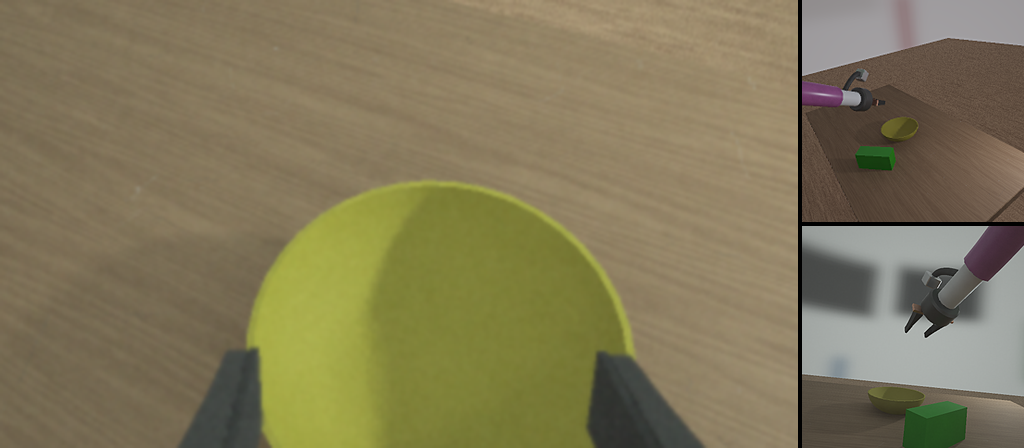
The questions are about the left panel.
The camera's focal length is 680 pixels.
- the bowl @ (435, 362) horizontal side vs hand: Right
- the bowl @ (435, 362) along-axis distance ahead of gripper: 0.18 m
